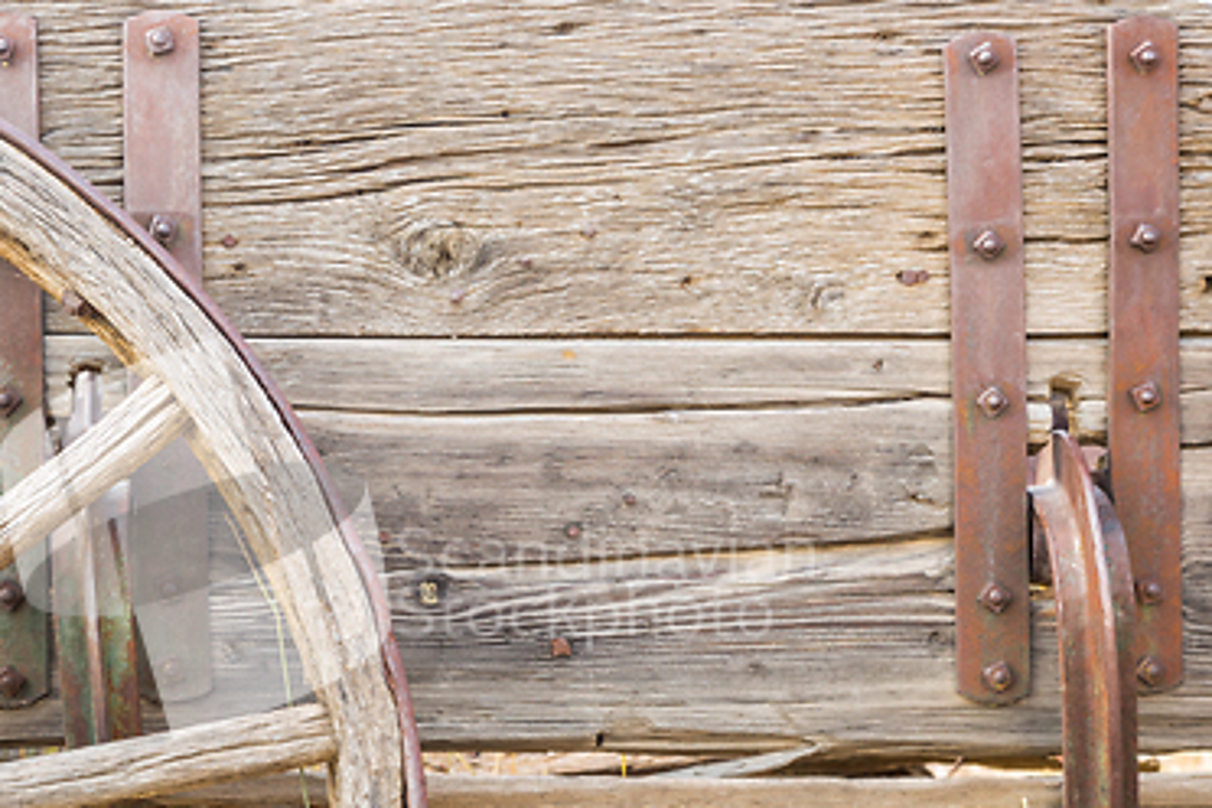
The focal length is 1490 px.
**Depth to the vertical metal bracket seen at (1, 379), please. Round it.**
The camera is 113 centimetres from the vertical metal bracket seen at (1, 379).

**More than 9 centimetres wide: is that true of the rusty metal strap seen at (985, 360)?**
Nope

**How long would the rusty metal strap seen at (985, 360) be if I held it up to a ruler? Round it.**
Roughly 51 centimetres.

**Calculate the distance from the vertical metal bracket seen at (1, 379) to the rusty metal strap seen at (985, 360). Round it.**
Approximately 75 centimetres.

